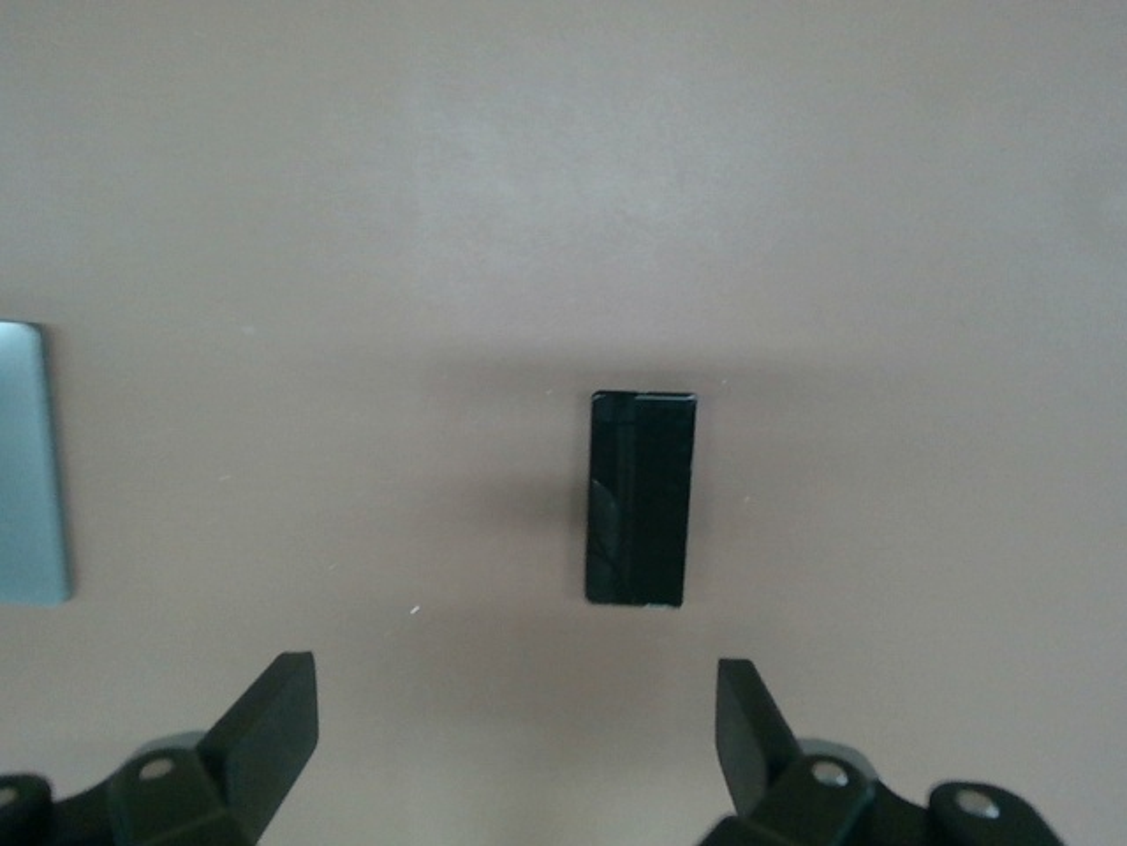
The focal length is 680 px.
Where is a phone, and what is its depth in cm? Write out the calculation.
Position in the image: (641, 501)
Edges: (636, 606), (644, 394)
Size in pixels = sqrt((644 - 636)^2 + (606 - 394)^2) = 212 px
Actual size: about 15.3 cm
Depth = focal length * actual size / size in pixels = 680 * 15.3 / 212 = 49.1 cm
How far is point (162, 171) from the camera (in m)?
0.444
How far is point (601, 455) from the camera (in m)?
0.470
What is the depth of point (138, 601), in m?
0.517
